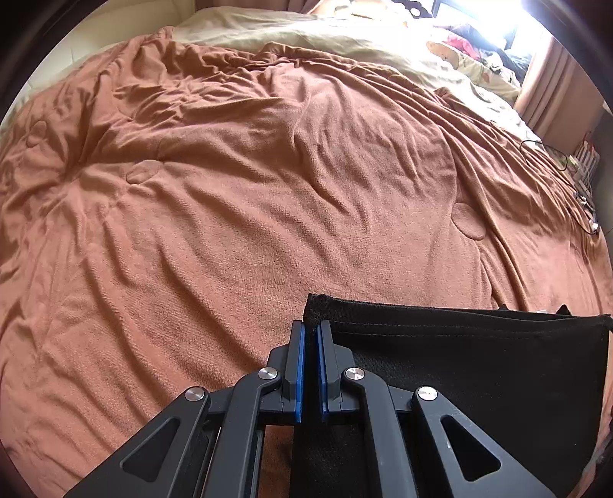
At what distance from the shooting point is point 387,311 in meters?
0.120

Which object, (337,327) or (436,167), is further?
(436,167)

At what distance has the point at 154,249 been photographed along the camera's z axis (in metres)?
0.166

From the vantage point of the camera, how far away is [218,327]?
0.457 feet

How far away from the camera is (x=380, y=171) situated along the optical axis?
0.766ft

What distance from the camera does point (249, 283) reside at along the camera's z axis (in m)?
0.162

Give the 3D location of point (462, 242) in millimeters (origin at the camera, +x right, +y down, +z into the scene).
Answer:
(159, -24, 204)

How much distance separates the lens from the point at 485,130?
0.302 meters

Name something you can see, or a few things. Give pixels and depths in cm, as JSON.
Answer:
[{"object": "brown blanket", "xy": [238, 214], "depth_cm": 18.9}]

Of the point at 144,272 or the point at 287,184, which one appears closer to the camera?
the point at 144,272

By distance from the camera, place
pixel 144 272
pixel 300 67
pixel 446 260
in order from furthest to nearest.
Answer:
pixel 300 67
pixel 446 260
pixel 144 272

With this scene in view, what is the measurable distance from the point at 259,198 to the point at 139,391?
0.185m

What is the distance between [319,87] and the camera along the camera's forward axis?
296mm

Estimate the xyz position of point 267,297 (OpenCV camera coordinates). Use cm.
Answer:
(-2.8, 2.1, 15.7)

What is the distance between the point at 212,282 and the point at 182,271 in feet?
0.086

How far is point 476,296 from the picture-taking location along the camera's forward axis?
0.172 m

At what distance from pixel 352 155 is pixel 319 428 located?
0.248 meters

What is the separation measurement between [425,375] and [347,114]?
29.8cm
